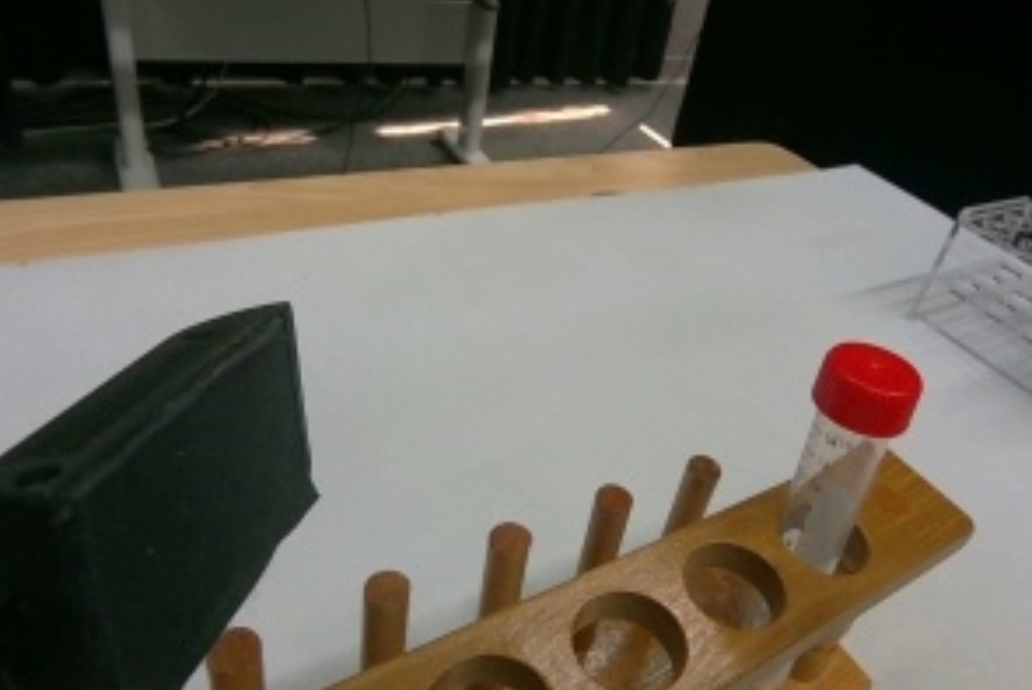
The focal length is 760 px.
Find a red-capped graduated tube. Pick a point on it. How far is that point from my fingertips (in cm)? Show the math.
Where the fingertips would meet: pixel (670, 356), depth ≈ 11.4 cm
Red-capped graduated tube: pixel (869, 383), depth ≈ 15.7 cm
Forward = object depth − fingertip depth = 15.7 − 11.4 = 4.3 cm
Right of the fingertips ≈ 4.5 cm
Down from the fingertips ≈ 0.8 cm
Straight-line distance = √(forward² + right² + down²) = √(4.3² + 4.5² + 0.8²) = 6.3 cm
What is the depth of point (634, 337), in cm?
38.5
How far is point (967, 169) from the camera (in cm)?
116.8
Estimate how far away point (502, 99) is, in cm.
237.5
